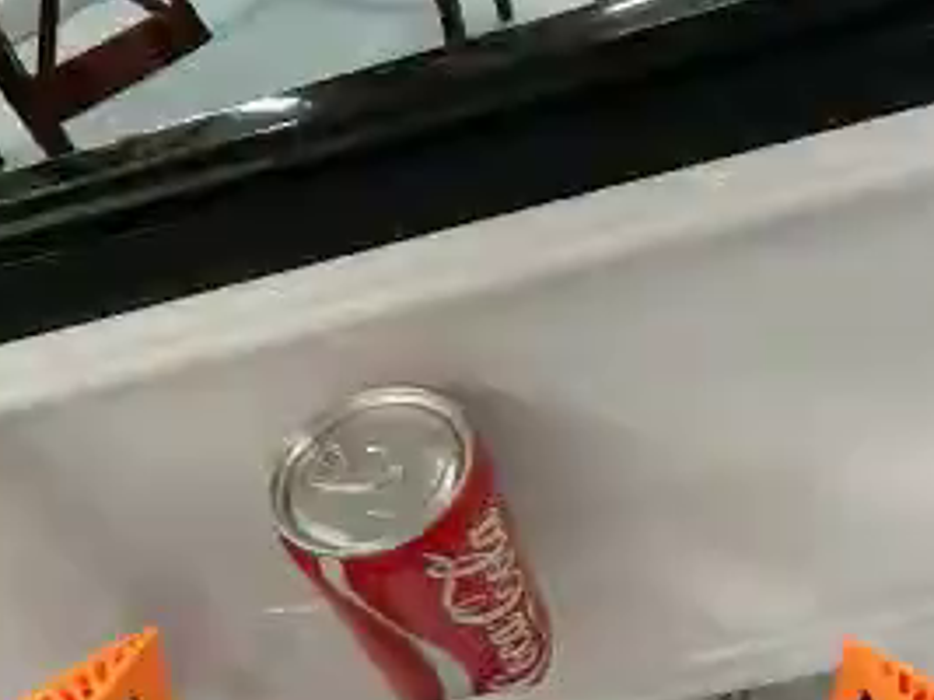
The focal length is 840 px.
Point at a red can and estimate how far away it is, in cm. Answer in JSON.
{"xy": [397, 526], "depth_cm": 19.8}
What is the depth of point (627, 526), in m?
0.279
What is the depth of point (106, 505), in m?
0.250
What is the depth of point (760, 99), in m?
0.182
